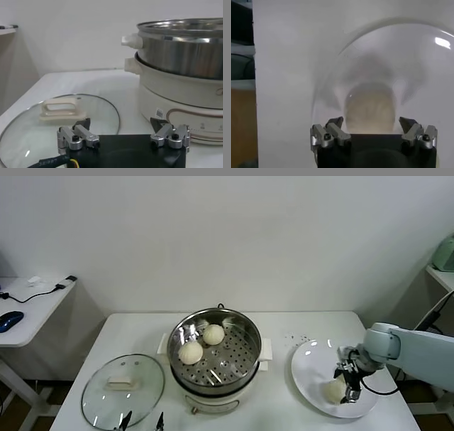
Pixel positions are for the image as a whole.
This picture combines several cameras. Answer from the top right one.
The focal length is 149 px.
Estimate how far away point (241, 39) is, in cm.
65.0
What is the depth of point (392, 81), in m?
0.26
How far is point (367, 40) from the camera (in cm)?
24.6
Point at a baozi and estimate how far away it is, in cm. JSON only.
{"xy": [370, 109], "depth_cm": 25.1}
